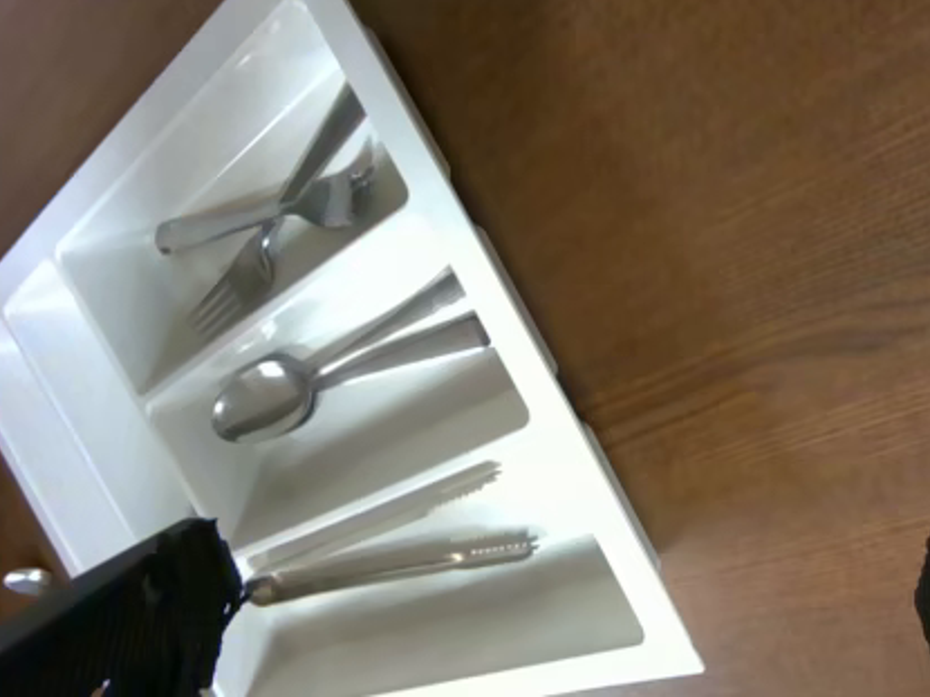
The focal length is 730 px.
Checking: how far is the utensil near (265, 404) from my camera right now?
39.8 centimeters.
How far left/right must the TCP travel to sit in line with the fork near (245, 283)?
Left 18.3 centimeters.
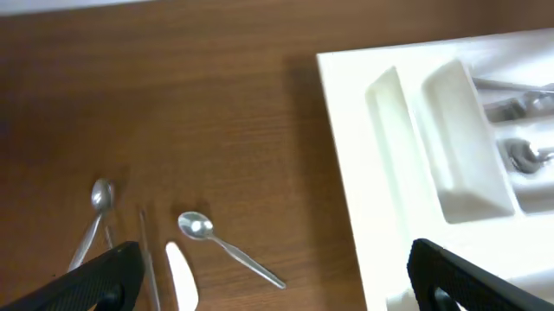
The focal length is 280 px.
Checking: how far is the utensil near (102, 191) from my camera right now?
32.8 centimeters.
How far left/right must the TCP travel to sit in line with the utensil near (102, 191)?
Left 20.7 centimeters.
